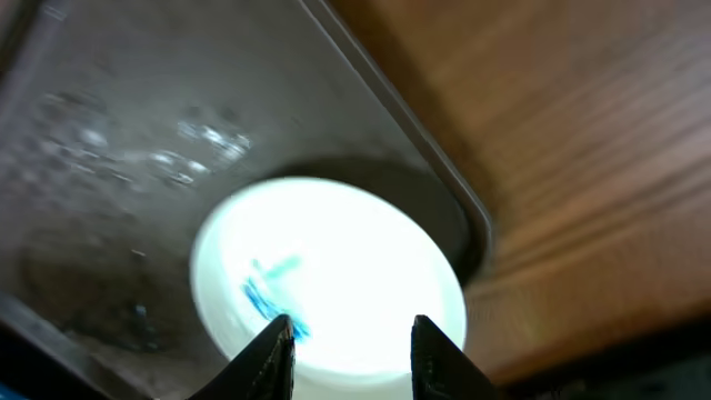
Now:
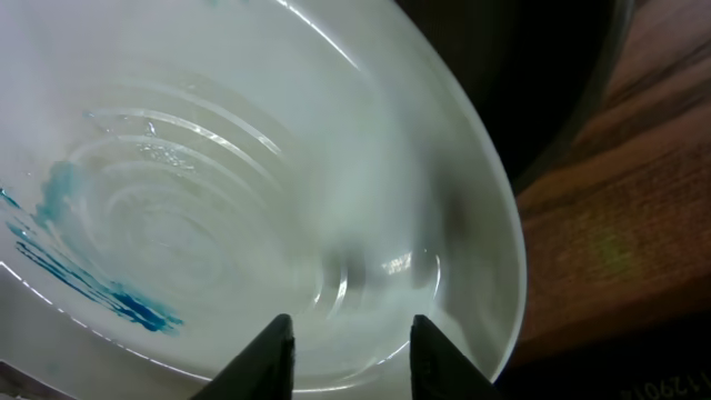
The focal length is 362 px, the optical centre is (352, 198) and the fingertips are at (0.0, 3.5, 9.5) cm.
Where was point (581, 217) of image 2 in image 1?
[500, 303]
